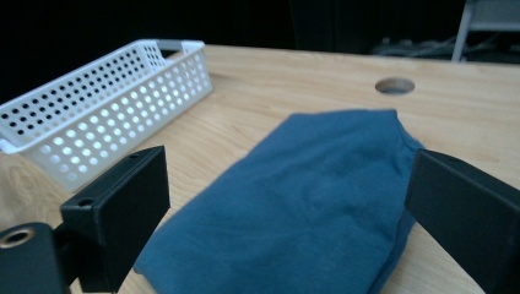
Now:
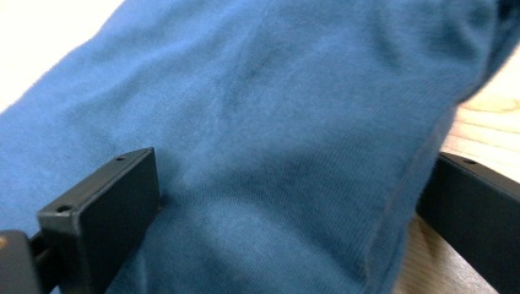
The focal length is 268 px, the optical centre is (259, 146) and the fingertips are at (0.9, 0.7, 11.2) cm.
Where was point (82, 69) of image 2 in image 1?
[256, 164]
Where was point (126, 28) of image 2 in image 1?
[280, 149]
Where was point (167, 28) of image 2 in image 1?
[300, 150]
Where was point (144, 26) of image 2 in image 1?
[289, 149]
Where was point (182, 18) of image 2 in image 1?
[307, 146]
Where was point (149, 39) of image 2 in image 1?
[291, 154]
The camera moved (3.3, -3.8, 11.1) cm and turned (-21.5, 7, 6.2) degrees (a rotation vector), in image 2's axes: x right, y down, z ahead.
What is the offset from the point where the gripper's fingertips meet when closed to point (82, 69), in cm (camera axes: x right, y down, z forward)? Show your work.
In image 1: (256, 164)
Lens distortion: small
Corrected for the turn = (256, 164) rotated by (21.5, -7, -6.2) degrees = (218, 63)
Parallax in x = 218 - 82 = 136 px
Pixels from centre = 218 - 259 = -41 px
Depth = (focal length * move right - pixels from centre * move ahead) / parallax = (268 * 3.3 - (-41) * 11.1) / 136 = (884.4 - (-455.1)) / 136 = 1339.5 / 136 = 9.8 cm
Right of the camera = (x - centre x) * depth / focal length = (82 - 259) * 9.8 / 268 = -6.5 cm
Down from the camera = (y - centre y) * depth / focal length = (69 - 146) * 9.8 / 268 = -2.8 cm
From the fingertips = (right, down, depth) - fingertips = (-6.5, -2.8, 9.8) - (0.9, 0.7, 11.2) = (-7.4, -3.5, -1.4) cm
If I closed now, would that point be between the fingertips? no
